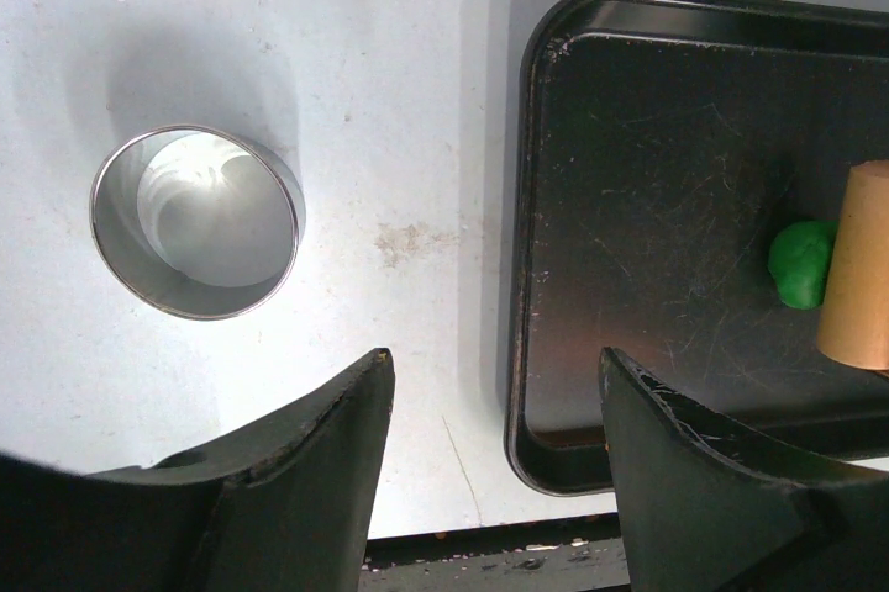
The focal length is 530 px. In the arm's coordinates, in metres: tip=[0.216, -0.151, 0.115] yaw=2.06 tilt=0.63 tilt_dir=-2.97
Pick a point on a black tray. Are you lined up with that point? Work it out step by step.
Black tray: at (709, 107)
Where the gripper would land if lowered vertically: (445, 270)
Offset right in the image ≈ 0.132 m
Offset up in the image ≈ 0.075 m
Image right, in the arm's axes = (cos(yaw), sin(yaw)) = (cos(2.06), sin(2.06)) = (-0.470, 0.883)
Image up, in the arm's axes = (-sin(yaw), cos(yaw)) = (-0.883, -0.470)
Move = offset right * image right + offset up * image up = 0.132 * (-0.470, 0.883) + 0.075 * (-0.883, -0.470) = (-0.128, 0.081) m
Goal = tip + move = (0.216, -0.151) + (-0.128, 0.081) = (0.088, -0.070) m
Length of the move = sqrt((-0.128)^2 + 0.081^2) = 0.151 m
Lined up (within 0.02 m)? 0.151 >= 0.02, so no
